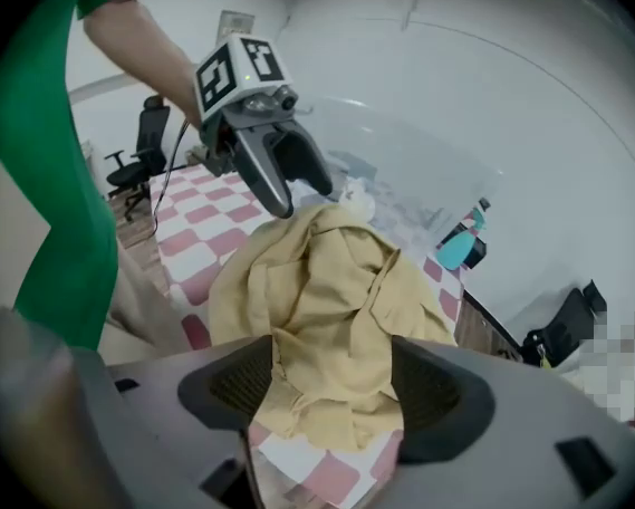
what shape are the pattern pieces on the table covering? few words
squares, in a checkered pattern
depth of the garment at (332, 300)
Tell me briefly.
15.9 cm, roughly.
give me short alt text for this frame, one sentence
Wrist view of a gripper over a crumpled tan cloth on a checkered table, with a second gripper held above it.
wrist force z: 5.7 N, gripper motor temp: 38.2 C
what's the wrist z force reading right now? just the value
5.7 N
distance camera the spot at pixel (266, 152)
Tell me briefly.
I'd say 14.1 cm.
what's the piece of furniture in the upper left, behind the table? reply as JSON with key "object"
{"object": "black office chair"}
